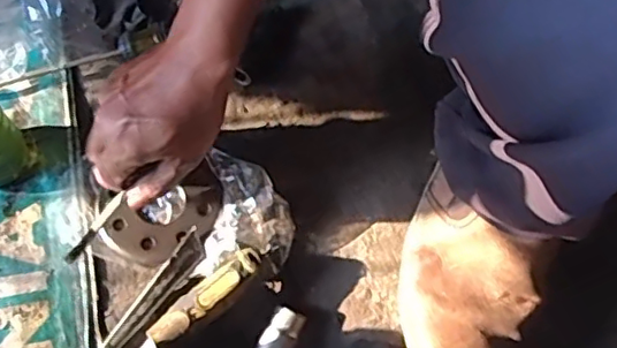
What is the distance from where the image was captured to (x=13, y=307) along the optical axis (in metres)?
0.533

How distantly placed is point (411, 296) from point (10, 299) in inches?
12.62

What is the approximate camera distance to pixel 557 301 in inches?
23.09

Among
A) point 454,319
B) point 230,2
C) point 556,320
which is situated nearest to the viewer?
point 230,2

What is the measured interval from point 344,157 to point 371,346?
6.54 inches

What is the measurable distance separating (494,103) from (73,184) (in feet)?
1.397

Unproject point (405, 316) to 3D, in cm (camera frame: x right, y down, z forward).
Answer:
(7.6, 11.2, 53.5)

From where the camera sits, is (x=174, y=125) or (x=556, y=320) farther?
(x=556, y=320)

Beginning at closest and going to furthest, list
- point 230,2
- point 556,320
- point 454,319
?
1. point 230,2
2. point 454,319
3. point 556,320

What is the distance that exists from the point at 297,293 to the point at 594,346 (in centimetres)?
24.9

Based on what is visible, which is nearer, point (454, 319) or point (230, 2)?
point (230, 2)

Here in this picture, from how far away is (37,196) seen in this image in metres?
0.567

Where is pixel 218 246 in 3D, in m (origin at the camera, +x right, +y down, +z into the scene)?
(-0.074, 0.059, 0.548)

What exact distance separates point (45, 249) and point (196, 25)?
9.21 inches

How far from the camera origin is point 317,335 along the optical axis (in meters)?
0.552

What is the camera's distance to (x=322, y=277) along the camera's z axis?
0.568 meters

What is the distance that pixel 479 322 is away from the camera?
515mm

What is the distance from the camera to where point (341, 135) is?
0.612 m

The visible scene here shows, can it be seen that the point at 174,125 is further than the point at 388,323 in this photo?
No

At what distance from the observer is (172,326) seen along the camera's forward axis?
51.2cm

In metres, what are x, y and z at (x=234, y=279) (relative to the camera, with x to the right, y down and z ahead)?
(-0.058, 0.082, 0.524)

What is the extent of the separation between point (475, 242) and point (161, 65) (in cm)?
26.4

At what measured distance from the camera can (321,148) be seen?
60.9cm
